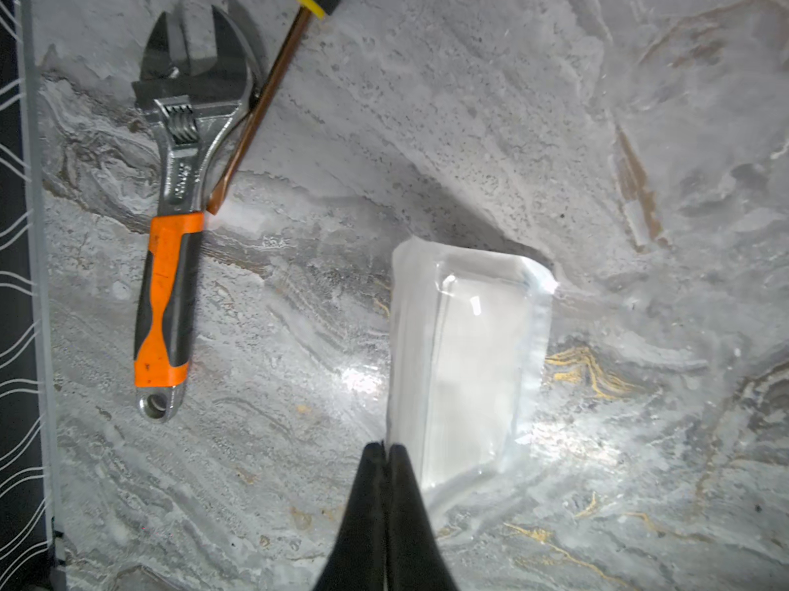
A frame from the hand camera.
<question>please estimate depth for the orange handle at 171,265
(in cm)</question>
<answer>Estimated at 16.4 cm.</answer>
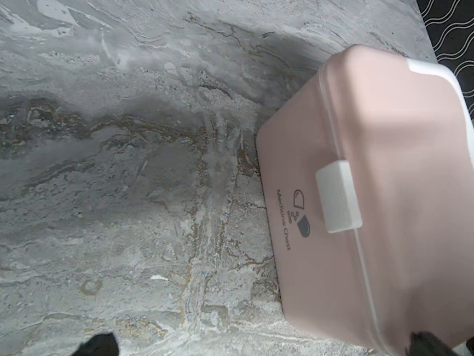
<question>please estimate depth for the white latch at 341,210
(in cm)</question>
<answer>Estimated at 22.1 cm.</answer>
